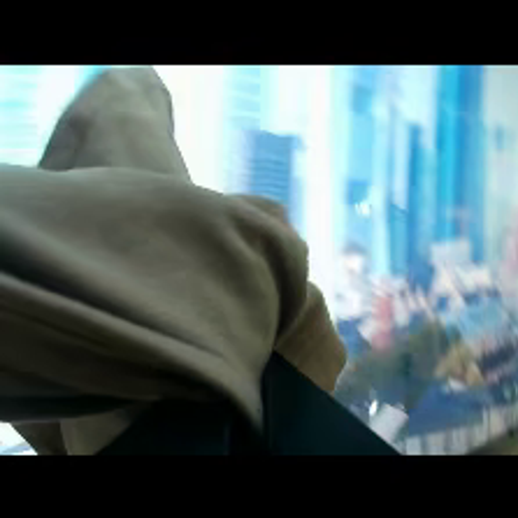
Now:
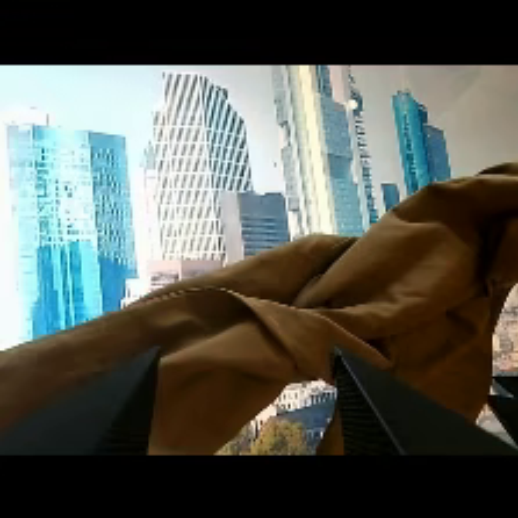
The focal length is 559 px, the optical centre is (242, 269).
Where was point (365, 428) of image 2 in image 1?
on the gripper
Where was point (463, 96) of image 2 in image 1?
out of view
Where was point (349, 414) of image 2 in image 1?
on the gripper
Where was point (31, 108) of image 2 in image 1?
out of view
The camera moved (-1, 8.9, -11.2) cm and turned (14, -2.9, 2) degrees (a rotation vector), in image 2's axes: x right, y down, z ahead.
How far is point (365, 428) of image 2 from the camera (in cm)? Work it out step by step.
Match in image 1: it moves with the camera, so can't triangulate
Depth ≈ 10.9 cm
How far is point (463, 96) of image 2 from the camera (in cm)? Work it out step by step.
Match in image 1: out of view, so can't triangulate
Depth ≈ 68.9 cm
